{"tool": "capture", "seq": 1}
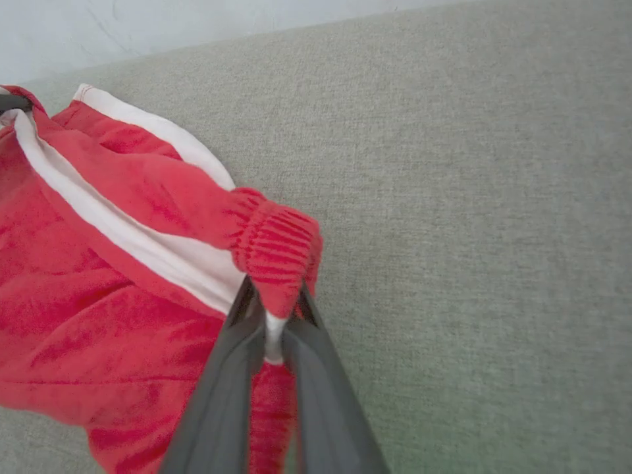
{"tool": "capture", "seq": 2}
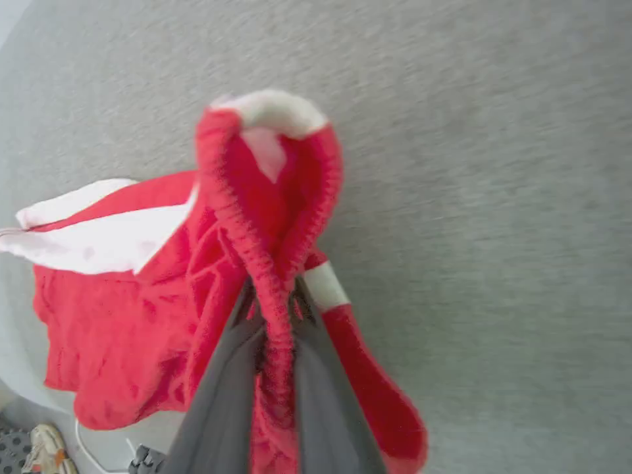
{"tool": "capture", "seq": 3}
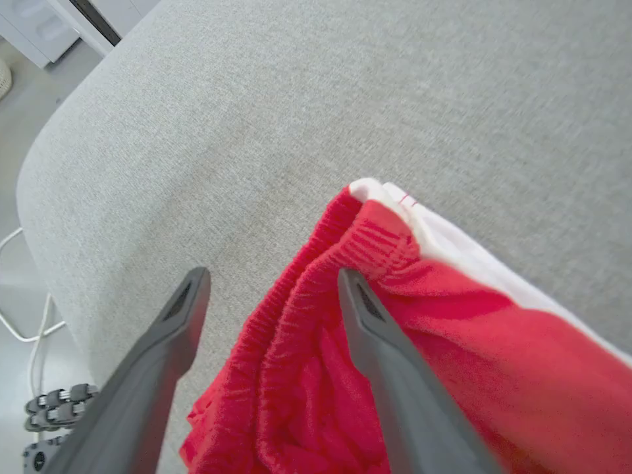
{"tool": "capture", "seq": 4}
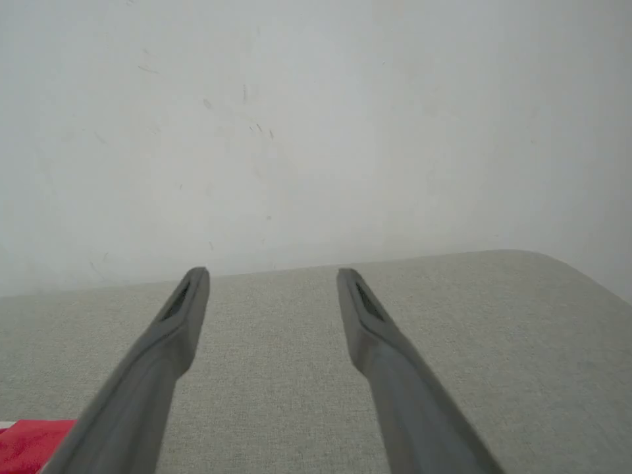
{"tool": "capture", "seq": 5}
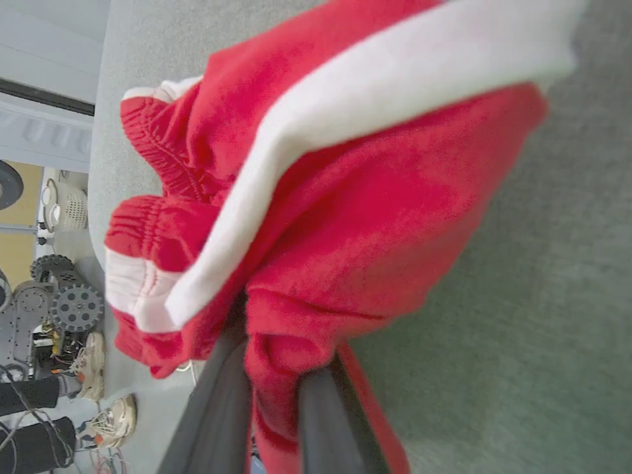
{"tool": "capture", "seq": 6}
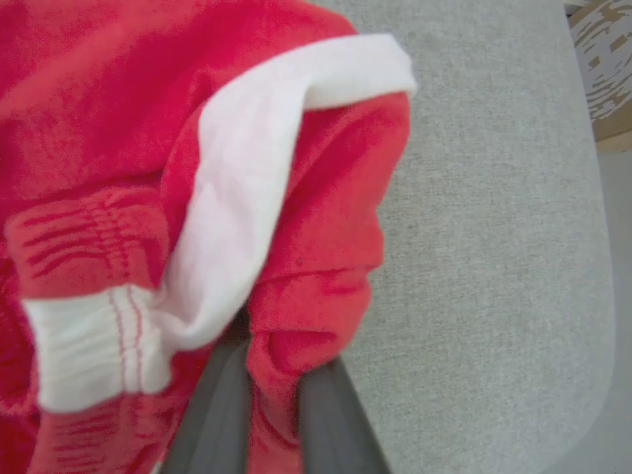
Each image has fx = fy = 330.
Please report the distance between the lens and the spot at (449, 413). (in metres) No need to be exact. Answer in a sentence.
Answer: The spot at (449, 413) lies at roughly 0.16 m from the camera.
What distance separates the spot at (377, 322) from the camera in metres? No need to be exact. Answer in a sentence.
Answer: The spot at (377, 322) is at a depth of 0.15 m.
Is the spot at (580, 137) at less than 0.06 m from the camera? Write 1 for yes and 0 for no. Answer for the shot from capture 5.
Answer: 0
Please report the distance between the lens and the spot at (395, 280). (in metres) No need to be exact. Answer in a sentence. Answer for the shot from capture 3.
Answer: Measured from the camera, the spot at (395, 280) is 0.12 m away.
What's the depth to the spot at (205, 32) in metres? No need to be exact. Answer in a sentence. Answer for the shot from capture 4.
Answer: Measured from the camera, the spot at (205, 32) is 0.46 m away.
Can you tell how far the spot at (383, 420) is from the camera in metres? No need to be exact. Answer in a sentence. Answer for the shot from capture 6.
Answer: The camera sees the spot at (383, 420) at a depth of 0.15 m.
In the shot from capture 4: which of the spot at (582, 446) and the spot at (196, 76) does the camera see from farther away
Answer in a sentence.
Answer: Of the spot at (582, 446) and the spot at (196, 76), the camera is farther from the spot at (196, 76).
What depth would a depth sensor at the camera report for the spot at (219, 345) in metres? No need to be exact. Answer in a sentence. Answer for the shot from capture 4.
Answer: Looking through the camera, the spot at (219, 345) is about 0.35 m away.
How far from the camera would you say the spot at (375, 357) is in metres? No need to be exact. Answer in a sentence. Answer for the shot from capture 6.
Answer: The spot at (375, 357) is at a depth of 0.15 m.
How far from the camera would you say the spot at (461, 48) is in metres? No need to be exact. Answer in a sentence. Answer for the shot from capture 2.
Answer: Seen from the camera, the spot at (461, 48) lies at a depth of 0.12 m.
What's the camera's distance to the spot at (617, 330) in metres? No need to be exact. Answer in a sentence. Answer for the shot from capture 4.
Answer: Judging by eye, the spot at (617, 330) is 0.36 m from the camera.
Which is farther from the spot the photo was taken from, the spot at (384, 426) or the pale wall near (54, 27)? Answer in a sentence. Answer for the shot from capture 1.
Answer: Between the spot at (384, 426) and the pale wall near (54, 27), the one lying at greater depth is the pale wall near (54, 27).
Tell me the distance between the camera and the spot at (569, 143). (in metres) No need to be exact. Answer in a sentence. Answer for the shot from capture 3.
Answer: The spot at (569, 143) lies at roughly 0.16 m from the camera.
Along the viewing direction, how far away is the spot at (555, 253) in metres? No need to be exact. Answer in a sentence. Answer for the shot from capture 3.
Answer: The camera depth at the spot at (555, 253) is 0.14 m.
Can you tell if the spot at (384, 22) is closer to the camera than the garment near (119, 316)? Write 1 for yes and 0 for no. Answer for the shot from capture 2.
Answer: 1
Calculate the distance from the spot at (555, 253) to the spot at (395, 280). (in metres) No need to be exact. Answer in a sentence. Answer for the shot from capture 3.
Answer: The vector from the spot at (555, 253) to the spot at (395, 280) has a length of 0.07 m.
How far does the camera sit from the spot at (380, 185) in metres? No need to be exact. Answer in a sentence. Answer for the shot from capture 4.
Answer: The camera is separated from the spot at (380, 185) by 0.60 m.
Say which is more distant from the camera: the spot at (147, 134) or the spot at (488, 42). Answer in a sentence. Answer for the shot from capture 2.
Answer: Of the spot at (147, 134) and the spot at (488, 42), the more distant from the viewpoint is the spot at (147, 134).
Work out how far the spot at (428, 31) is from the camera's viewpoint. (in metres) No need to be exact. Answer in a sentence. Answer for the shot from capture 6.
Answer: The camera depth at the spot at (428, 31) is 0.17 m.
